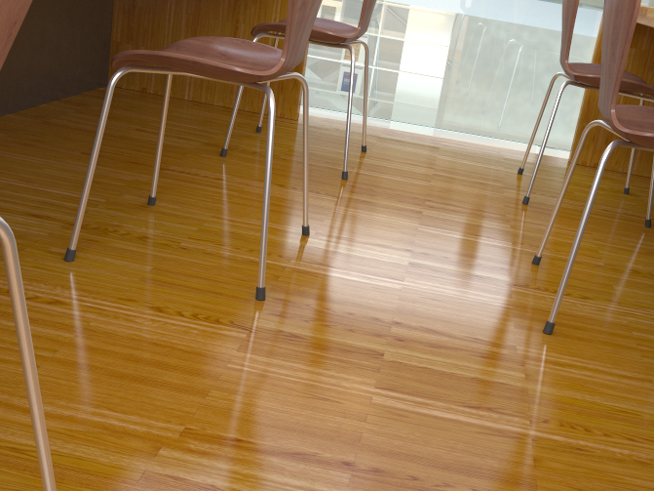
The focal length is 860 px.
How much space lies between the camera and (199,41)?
181cm

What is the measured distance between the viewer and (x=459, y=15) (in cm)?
314

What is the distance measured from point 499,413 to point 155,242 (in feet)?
2.66

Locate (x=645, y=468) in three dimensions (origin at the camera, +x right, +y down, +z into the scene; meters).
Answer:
(0.45, 0.31, 1.19)

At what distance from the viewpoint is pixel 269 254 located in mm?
1794

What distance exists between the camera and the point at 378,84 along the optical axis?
3.25m

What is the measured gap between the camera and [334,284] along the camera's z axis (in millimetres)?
1685

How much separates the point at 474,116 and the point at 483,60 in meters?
0.21

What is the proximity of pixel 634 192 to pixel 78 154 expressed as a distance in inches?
70.9

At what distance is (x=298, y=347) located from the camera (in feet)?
4.59

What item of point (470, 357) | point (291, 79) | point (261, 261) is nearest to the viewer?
point (470, 357)

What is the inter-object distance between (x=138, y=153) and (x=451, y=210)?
0.87m

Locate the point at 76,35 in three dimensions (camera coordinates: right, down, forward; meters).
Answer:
(-0.84, -0.71, 2.95)

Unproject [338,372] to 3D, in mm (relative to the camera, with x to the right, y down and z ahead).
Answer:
(18, 195, 1338)

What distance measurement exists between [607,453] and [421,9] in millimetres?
2260

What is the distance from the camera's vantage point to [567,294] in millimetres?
1824

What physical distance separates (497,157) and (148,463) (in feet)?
7.53

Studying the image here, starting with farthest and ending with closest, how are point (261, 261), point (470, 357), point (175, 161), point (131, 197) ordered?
1. point (175, 161)
2. point (131, 197)
3. point (261, 261)
4. point (470, 357)

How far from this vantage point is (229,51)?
5.90 ft

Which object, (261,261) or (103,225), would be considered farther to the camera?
(103,225)

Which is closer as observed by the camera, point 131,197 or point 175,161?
point 131,197

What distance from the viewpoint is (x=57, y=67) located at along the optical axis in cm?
285
